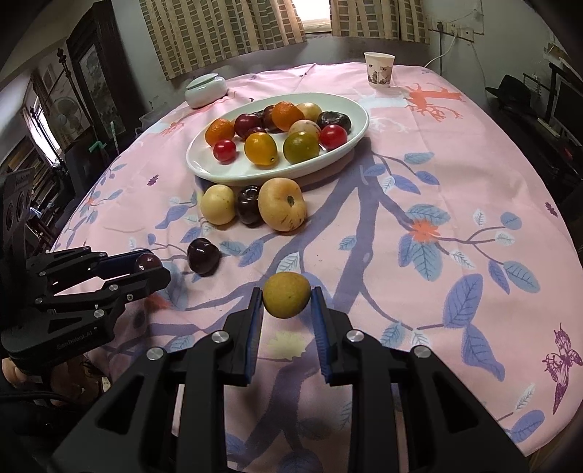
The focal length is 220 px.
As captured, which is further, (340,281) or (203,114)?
(203,114)

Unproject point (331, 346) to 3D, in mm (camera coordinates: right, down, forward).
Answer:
(15, 38, 70)

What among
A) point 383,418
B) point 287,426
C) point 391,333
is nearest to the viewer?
point 383,418

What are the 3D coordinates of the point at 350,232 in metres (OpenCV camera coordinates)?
(0.052, -0.004, 0.183)

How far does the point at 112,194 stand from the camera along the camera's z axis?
34.7 cm

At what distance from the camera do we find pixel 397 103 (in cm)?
31.7

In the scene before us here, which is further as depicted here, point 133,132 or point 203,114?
point 133,132

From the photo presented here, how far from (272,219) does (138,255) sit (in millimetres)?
120

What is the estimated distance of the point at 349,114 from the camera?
0.284 metres

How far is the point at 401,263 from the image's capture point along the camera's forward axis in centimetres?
15.3

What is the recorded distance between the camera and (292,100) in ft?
1.133

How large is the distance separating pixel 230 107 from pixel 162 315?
504 millimetres

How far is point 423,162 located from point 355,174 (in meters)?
0.085

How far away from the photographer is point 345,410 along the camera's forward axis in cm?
8.6

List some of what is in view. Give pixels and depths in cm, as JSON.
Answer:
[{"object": "round tabletop", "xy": [456, 153], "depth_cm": 20.7}, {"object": "small yellow fruit", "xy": [287, 295], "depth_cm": 10.8}]

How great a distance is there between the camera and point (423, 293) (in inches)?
5.24

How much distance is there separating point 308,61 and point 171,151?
3.338 ft

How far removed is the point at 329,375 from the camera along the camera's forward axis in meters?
0.062
